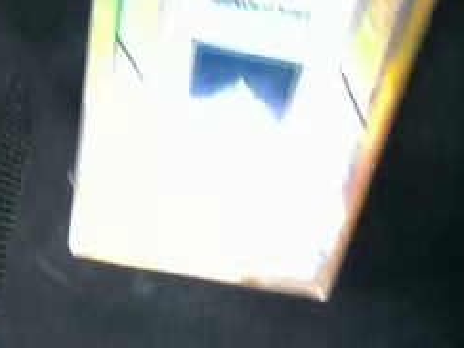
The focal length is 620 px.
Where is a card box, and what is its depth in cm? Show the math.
Pixel: (258, 54)
Endpoints: (90, 24), (403, 86)
Size in the image = √((403 − 90)² + (86 − 24)²) = 319 px
Actual size ≈ 6.0 cm
Depth = focal length × actual size / size in the image = 620 × 6.0 / 319 = 11.7 cm
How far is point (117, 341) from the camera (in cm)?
17.6
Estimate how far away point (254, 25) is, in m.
0.11
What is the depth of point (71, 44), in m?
0.14
